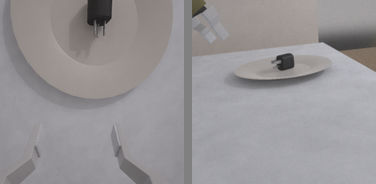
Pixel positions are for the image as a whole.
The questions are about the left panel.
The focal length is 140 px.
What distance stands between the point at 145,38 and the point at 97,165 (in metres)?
0.21

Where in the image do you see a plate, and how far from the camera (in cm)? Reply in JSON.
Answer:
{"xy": [87, 56], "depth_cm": 20.6}

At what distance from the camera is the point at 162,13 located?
0.21m

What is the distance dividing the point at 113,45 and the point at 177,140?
0.20 m

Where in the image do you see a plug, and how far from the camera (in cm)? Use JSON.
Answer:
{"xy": [99, 14], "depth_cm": 16.8}

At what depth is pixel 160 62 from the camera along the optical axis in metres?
0.24

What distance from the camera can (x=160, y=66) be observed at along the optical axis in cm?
23.8

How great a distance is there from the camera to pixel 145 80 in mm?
235

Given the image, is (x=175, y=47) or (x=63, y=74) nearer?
(x=63, y=74)

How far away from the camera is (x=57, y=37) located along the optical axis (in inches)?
7.60

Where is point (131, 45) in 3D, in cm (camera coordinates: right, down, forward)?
(5.9, -7.0, 21.8)

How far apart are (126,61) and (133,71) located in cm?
1.8

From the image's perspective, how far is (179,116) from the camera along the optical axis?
0.848ft

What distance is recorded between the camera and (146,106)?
0.793ft

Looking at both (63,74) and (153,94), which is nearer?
(63,74)

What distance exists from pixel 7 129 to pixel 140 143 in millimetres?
213

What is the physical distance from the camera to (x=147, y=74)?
217 millimetres

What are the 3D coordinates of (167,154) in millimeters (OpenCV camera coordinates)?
(133, 110, 264)
